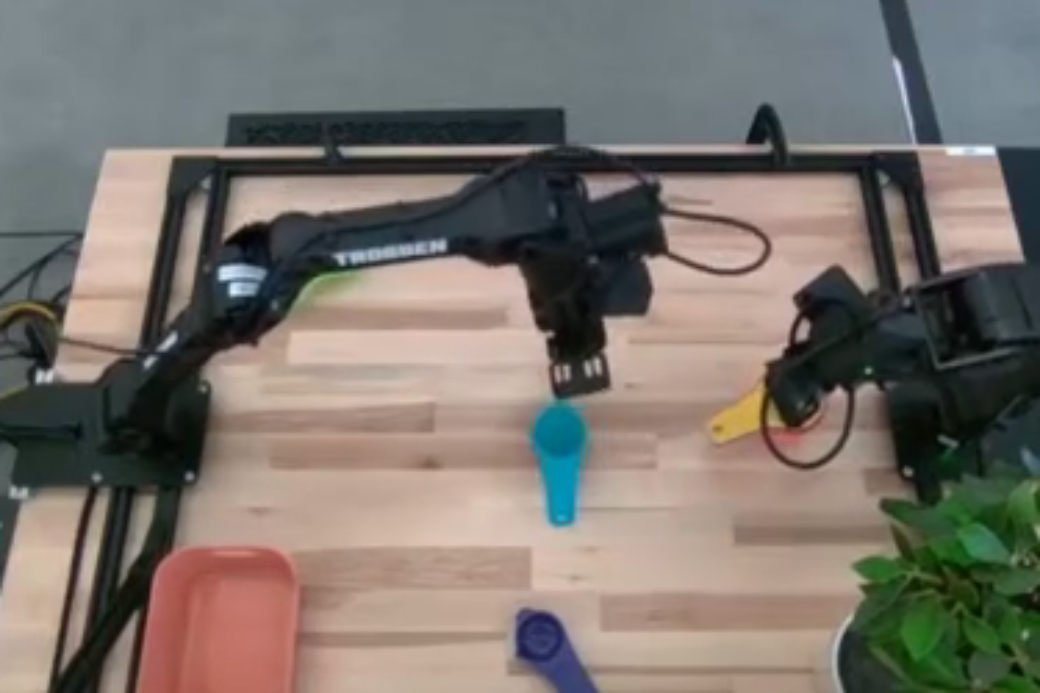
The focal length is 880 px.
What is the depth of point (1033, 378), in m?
0.863
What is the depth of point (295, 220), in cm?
70.7
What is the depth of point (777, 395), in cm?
80.1
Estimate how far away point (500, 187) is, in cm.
71.9
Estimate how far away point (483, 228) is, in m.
0.704
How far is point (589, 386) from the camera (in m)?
0.821
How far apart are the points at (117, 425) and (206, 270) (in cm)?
24.8
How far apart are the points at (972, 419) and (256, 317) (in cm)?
69.6
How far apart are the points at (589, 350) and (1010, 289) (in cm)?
35.4
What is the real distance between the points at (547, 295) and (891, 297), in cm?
34.5
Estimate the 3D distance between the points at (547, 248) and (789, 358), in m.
0.261
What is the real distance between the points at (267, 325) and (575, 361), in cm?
27.8
